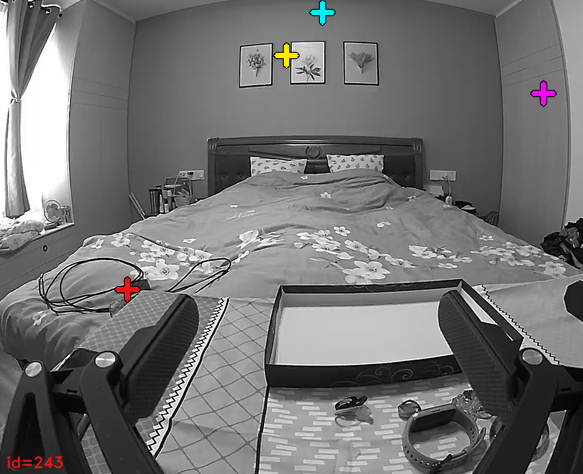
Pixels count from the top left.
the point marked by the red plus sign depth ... 0.68 metres
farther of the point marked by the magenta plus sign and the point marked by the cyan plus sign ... The point marked by the cyan plus sign
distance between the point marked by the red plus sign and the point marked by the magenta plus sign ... 2.70 metres
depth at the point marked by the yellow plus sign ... 2.21 metres
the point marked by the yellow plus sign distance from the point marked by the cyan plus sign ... 0.53 metres
